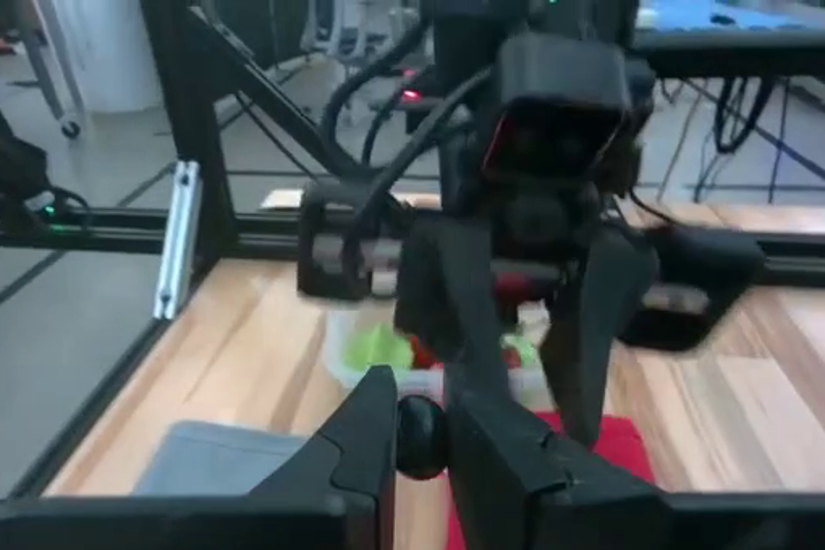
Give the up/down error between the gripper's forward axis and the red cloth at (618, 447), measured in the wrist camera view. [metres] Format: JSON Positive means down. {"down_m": 0.143}
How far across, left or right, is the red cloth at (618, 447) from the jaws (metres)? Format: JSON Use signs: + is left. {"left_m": -0.142}
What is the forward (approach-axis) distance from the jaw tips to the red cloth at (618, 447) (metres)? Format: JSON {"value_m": 0.169}
